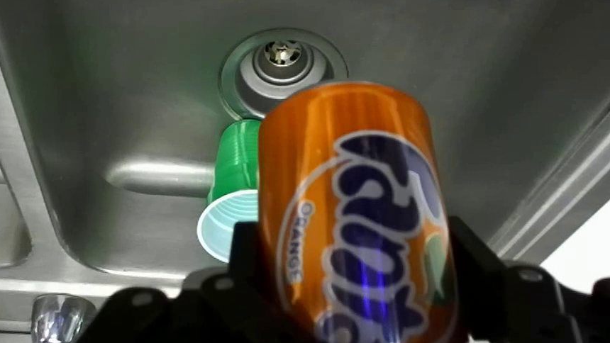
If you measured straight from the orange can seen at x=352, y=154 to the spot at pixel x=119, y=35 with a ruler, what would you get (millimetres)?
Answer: 324 mm
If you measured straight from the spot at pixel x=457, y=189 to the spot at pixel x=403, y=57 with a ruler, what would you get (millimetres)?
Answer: 138 mm
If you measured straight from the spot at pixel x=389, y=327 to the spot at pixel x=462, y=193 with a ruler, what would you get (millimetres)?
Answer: 393 mm
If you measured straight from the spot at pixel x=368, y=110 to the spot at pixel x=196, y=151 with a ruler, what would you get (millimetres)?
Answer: 379 mm
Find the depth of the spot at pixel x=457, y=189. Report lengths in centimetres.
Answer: 50.2 cm
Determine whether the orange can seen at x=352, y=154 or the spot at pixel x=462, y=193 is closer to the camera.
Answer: The orange can seen at x=352, y=154
